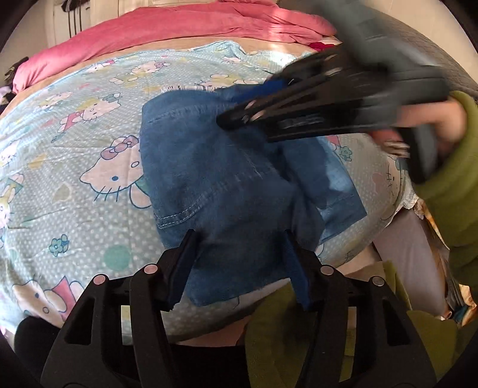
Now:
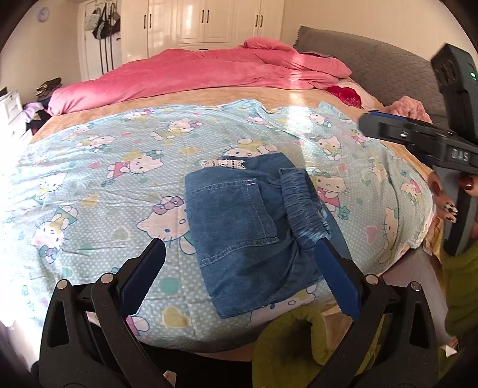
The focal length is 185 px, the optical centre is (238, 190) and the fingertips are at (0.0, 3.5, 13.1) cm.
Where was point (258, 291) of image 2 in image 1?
[251, 264]
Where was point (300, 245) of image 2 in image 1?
[305, 193]
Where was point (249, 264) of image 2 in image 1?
[234, 220]
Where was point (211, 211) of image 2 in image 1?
[174, 144]
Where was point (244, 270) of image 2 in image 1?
[226, 229]
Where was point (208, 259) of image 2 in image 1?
[175, 217]
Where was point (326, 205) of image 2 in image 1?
[325, 142]
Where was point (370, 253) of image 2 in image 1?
[378, 205]
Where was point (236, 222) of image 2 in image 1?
[210, 157]
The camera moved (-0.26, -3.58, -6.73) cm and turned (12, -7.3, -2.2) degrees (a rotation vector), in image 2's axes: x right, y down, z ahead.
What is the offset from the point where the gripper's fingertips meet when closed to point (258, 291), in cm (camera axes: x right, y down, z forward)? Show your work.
Same point in image 1: (251, 264)
Lens distortion: too large to triangulate
Depth by eye ≈ 15.2 cm
Right of the camera ≈ 1.8 cm
Down from the camera ≈ 9.4 cm
Offset = (right, down, depth) - fingertips = (1.8, 9.4, 15.2) - (0.0, 3.5, 13.1) = (1.8, 5.9, 2.1) cm
Between the fingers? no
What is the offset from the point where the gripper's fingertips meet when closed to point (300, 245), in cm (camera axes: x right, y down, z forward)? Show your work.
Same point in image 1: (305, 193)
Lens distortion: small
With the camera's turn undone = (305, 193) rotated by (-12, 7.3, 2.2) degrees = (335, 237)
Disparity in x = 335 - 300 = 35 px
Pixels from centre = 335 - 238 = 97 px
Depth = (focal length * move right - pixels from centre * move ahead) / disparity = (185 * (-0.26) - 97 * (-6.73)) / 35 = (-48.1 - (-652.81)) / 35 = 604.71 / 35 = 17.3 cm
Right of the camera ≈ 6.2 cm
Down from the camera ≈ 5.6 cm
Offset = (right, down, depth) - fingertips = (6.2, 5.6, 17.3) - (0.0, 3.5, 13.1) = (6.2, 2.1, 4.2) cm
Between the fingers? no
